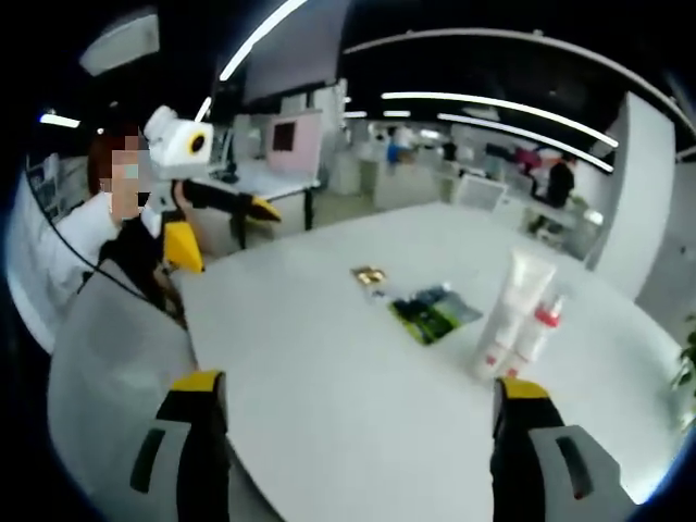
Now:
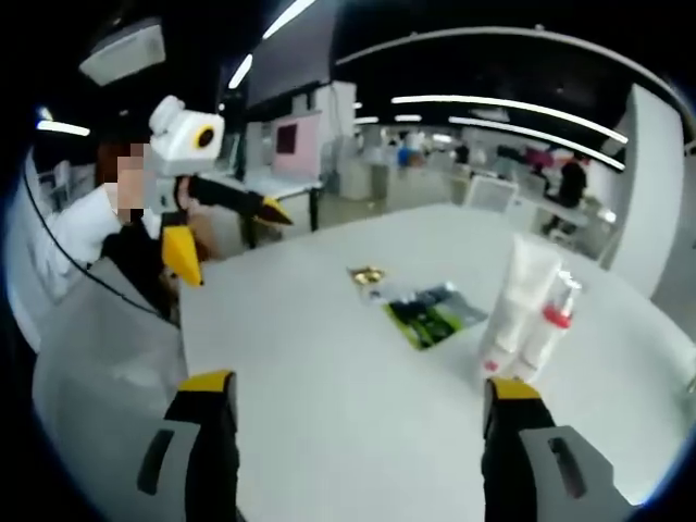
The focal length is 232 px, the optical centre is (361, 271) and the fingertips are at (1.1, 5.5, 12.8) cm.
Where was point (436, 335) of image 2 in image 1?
[437, 332]
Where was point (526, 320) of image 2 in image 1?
[522, 321]
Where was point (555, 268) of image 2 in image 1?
[547, 277]
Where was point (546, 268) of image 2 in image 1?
[540, 277]
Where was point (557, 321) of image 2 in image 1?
[547, 321]
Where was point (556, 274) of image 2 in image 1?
[548, 282]
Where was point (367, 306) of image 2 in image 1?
[370, 304]
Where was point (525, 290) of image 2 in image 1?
[521, 296]
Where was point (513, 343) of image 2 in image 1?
[510, 340]
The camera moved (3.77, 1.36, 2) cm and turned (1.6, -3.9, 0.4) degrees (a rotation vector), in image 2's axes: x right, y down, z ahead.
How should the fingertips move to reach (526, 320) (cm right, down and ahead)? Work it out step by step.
In image 1: (522, 321)
Lens distortion: too large to triangulate
Estimated depth ≈ 19.2 cm
Right of the camera ≈ 17.2 cm
Down from the camera ≈ 5.0 cm
Offset = (right, down, depth) - fingertips = (17.2, 5.0, 19.2) - (1.1, 5.5, 12.8) = (16.1, -0.5, 6.4) cm
If I closed now, would that point be between the fingertips? no
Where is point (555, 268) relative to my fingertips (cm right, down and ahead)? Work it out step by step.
In image 1: (547, 277)
Lens distortion: too large to triangulate
Estimated depth ≈ 17.1 cm
Right of the camera ≈ 19.3 cm
Down from the camera ≈ -0.4 cm
Offset = (right, down, depth) - fingertips = (19.3, -0.4, 17.1) - (1.1, 5.5, 12.8) = (18.2, -5.9, 4.3) cm
If I closed now, would that point be between the fingertips? no
